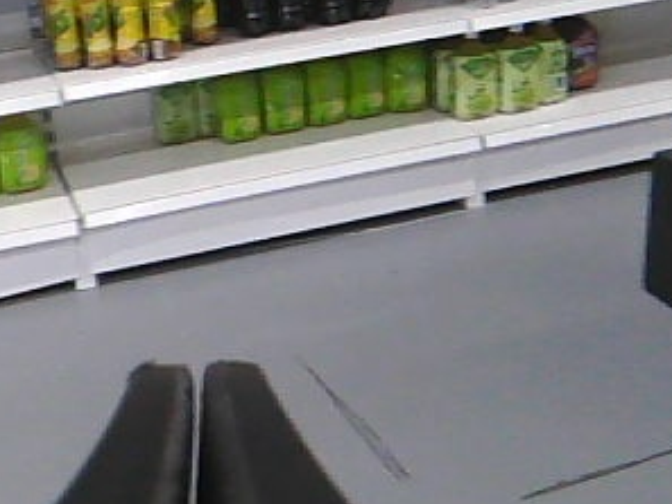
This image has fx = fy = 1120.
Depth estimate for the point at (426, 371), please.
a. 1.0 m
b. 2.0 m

b

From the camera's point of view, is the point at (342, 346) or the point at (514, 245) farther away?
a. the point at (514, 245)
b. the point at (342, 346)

a

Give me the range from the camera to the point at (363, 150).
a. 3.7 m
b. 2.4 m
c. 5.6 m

b

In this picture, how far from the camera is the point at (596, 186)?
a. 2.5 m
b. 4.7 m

a

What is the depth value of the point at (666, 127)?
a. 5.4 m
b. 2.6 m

b

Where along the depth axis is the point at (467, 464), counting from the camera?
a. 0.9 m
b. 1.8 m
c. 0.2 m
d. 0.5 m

b

